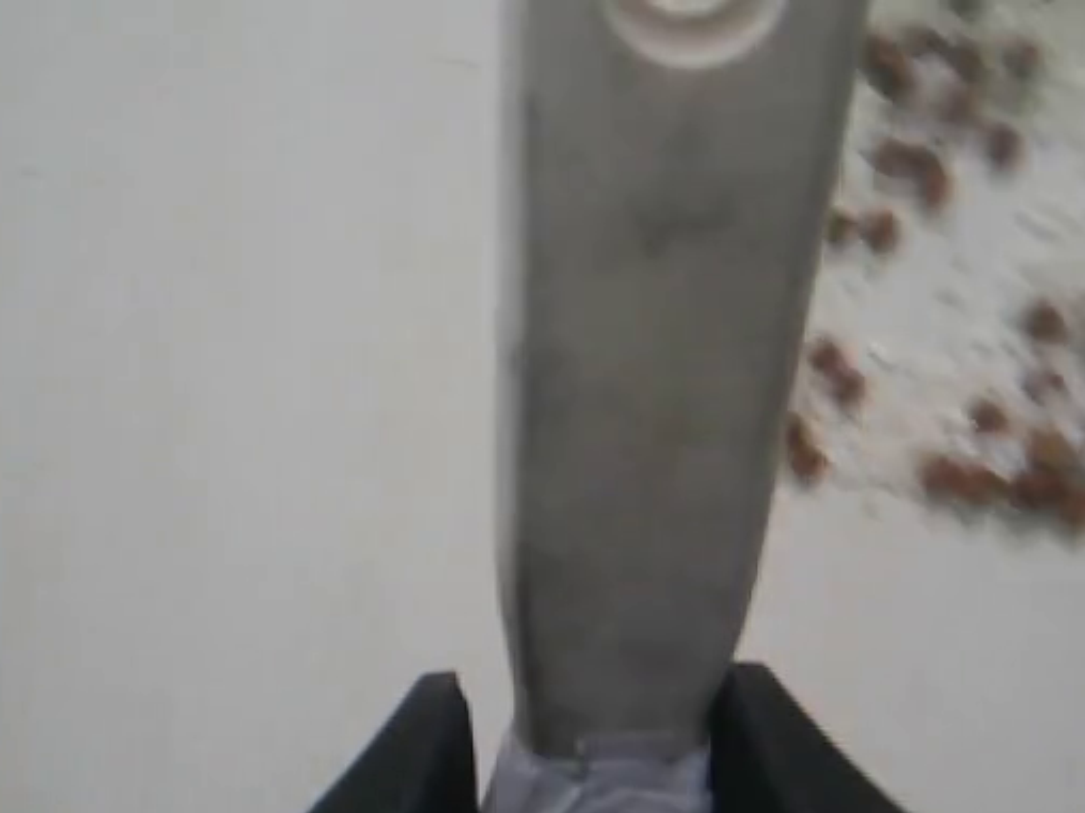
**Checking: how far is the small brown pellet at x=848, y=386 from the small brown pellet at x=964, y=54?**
About 76mm.

